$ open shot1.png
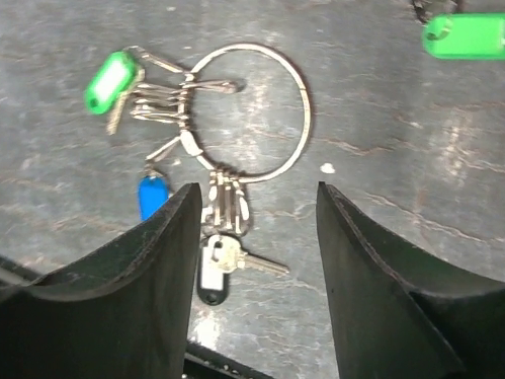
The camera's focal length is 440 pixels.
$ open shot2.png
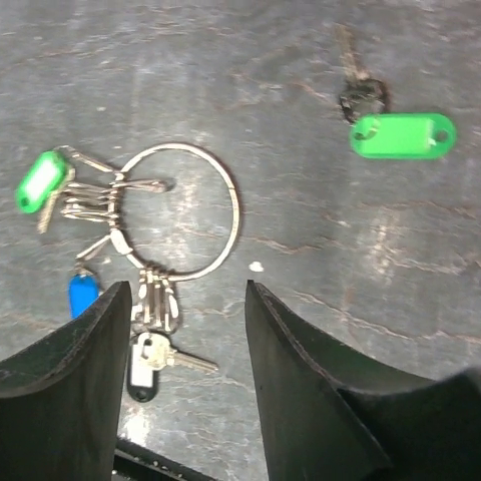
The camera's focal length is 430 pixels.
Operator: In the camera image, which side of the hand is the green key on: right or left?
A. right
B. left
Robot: B.
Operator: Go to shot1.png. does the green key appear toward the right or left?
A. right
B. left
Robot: B.
